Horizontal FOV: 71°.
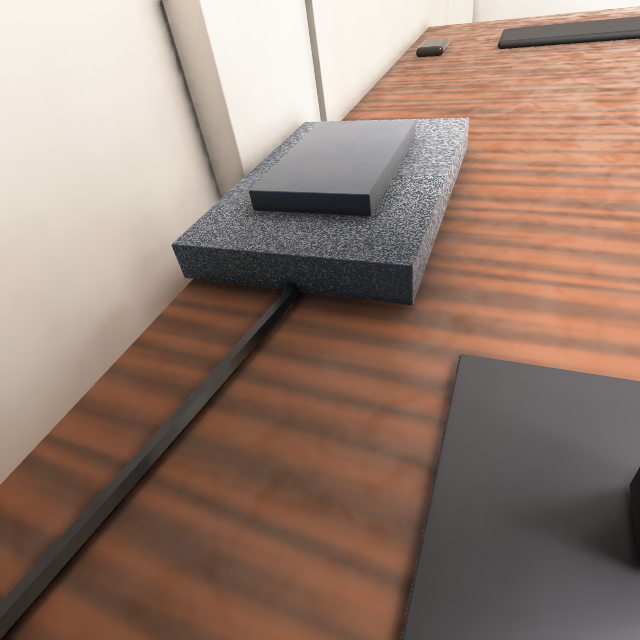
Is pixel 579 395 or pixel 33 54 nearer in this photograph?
pixel 579 395

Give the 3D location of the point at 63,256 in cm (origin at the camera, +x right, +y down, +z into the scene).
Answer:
(-24.7, -6.1, 43.4)

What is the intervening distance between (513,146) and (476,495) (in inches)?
22.17

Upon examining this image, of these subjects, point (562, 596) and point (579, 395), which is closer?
point (562, 596)

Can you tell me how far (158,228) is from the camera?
54.7 cm

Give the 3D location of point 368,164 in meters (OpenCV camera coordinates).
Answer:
(0.055, -0.175, 0.507)

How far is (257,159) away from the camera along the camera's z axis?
632 millimetres

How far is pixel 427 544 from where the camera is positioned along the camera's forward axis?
0.817 ft

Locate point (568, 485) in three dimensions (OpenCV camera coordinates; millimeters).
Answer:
(145, 96, 263)

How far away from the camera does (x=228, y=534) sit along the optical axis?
0.279m

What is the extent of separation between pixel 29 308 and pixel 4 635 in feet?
0.852

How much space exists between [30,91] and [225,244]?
0.677 ft

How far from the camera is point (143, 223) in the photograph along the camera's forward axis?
52.4 cm

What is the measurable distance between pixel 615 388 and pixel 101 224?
0.482 meters

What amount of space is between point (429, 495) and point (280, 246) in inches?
10.58

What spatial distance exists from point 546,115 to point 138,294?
685 millimetres

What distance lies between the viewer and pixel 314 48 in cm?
73.7

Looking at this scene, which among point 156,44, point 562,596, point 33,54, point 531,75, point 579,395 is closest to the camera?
point 562,596

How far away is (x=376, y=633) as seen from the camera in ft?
0.753

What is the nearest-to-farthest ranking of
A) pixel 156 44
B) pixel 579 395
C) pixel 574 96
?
pixel 579 395 < pixel 156 44 < pixel 574 96

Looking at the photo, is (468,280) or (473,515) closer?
(473,515)

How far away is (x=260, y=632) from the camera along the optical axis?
0.778 ft

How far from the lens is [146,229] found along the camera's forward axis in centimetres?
52.9
